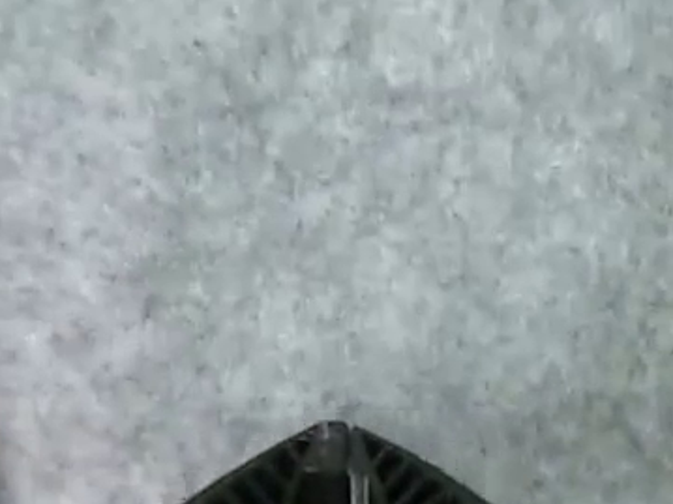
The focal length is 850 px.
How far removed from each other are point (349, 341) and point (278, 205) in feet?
0.071

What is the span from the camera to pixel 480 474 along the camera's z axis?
0.117 m

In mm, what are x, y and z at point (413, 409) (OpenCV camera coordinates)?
(11, 22, 117)

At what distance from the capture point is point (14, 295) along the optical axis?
0.120 metres

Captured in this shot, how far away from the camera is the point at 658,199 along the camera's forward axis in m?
0.120

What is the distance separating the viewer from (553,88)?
4.77 inches

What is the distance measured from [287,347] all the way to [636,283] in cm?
5.0

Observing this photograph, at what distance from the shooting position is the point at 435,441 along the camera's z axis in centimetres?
11.7

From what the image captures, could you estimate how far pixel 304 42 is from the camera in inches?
4.83

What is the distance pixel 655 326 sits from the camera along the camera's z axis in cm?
11.8

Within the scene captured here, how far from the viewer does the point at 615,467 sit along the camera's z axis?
0.382 ft

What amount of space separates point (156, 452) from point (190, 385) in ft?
0.034

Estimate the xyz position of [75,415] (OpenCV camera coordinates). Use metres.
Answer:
(-0.036, 0.022, 0.119)

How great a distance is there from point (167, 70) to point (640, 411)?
82mm

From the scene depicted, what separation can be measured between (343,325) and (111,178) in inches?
1.51

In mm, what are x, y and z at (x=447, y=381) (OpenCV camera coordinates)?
(15, 18, 118)

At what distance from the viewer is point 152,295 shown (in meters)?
0.120
